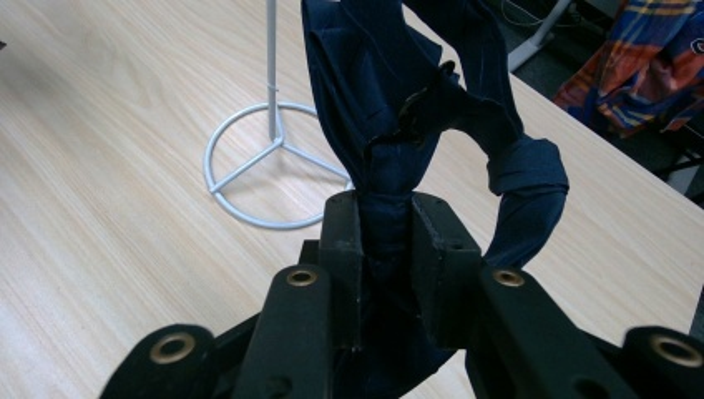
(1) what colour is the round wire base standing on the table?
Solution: white
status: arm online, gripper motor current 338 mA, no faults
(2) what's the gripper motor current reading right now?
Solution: the gripper motor current is 338 mA.
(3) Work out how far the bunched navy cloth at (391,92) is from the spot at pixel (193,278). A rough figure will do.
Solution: around 24 cm
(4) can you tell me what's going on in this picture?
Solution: a black gripper is holding a bunched piece of dark navy fabric above a light wood-grain table, with a white wire stand behind it and some colourful fabric off to the side.
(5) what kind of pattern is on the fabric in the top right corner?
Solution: it has a colourful plaid-like pattern.
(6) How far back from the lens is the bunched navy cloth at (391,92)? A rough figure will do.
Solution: around 10 cm
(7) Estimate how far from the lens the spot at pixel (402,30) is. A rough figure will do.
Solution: around 9 cm
